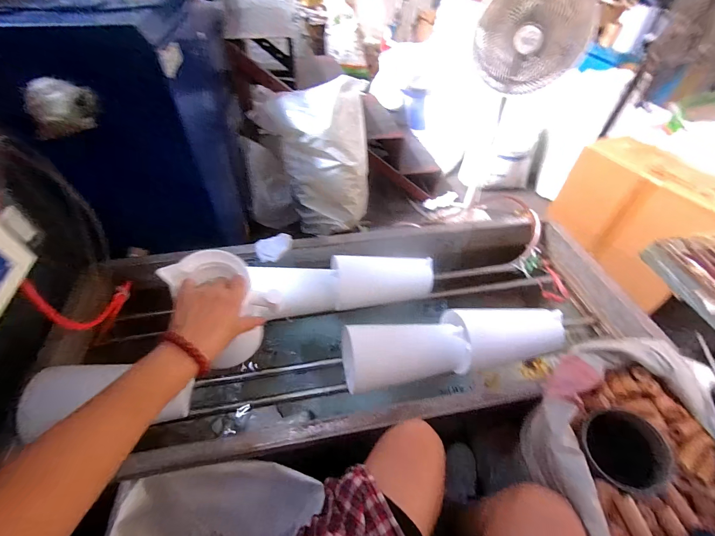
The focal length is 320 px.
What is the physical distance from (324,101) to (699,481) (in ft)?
4.128

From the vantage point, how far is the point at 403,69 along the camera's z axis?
6.206 ft

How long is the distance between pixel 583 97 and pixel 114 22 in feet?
6.249

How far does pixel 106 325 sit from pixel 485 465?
93.0 centimetres

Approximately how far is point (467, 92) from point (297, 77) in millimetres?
925

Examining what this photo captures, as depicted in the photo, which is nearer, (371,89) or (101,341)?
(101,341)

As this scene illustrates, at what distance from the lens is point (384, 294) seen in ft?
2.547

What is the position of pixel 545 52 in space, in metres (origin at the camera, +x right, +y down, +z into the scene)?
(0.625, -0.716, 1.052)

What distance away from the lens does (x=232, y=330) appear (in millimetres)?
391

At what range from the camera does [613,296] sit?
2.455 ft

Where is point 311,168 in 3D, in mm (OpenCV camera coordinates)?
(-172, -371, 1184)

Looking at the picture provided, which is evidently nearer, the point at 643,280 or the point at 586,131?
the point at 643,280

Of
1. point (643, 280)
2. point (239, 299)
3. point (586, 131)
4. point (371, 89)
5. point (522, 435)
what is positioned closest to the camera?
point (239, 299)

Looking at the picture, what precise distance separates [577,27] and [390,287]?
3.255ft

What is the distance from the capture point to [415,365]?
682mm

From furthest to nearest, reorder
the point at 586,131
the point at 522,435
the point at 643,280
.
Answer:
the point at 586,131 > the point at 643,280 > the point at 522,435

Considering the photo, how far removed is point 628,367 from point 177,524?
2.633 feet

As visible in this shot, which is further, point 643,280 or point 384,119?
point 384,119

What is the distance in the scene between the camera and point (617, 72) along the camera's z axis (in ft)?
5.004

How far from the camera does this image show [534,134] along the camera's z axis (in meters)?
1.749

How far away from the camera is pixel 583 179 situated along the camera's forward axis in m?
1.003

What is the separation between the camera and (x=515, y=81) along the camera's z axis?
3.832 ft

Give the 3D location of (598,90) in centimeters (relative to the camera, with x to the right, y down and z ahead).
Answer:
(117.0, -86.3, 154.2)
